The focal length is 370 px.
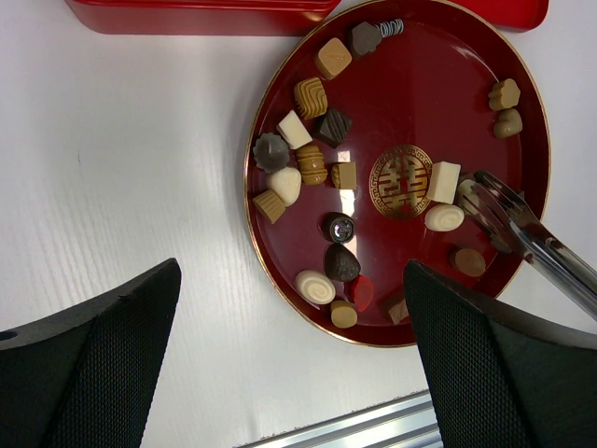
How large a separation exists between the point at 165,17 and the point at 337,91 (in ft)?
0.46

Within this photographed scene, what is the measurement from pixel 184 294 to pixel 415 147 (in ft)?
0.80

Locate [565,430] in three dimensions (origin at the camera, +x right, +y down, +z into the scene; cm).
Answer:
(4.9, 3.7, 6.6)

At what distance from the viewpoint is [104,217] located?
0.28 metres

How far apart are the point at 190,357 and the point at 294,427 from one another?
0.13 metres

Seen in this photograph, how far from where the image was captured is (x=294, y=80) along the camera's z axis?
29.0cm

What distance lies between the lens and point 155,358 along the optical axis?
0.12 meters

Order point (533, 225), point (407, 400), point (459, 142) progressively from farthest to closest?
point (407, 400) > point (459, 142) > point (533, 225)

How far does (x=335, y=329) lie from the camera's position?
323 mm

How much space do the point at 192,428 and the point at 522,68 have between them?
0.44m

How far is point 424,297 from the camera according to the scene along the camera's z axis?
0.13 meters

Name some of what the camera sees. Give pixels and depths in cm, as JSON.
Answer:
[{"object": "red plate", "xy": [420, 103], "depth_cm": 33.2}]

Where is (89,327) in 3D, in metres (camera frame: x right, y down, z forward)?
(-0.048, 0.023, 0.084)

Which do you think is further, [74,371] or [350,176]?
[350,176]

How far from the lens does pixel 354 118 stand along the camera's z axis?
317mm

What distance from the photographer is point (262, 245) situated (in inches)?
11.74

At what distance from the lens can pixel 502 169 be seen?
369mm

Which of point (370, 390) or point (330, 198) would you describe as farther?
point (370, 390)
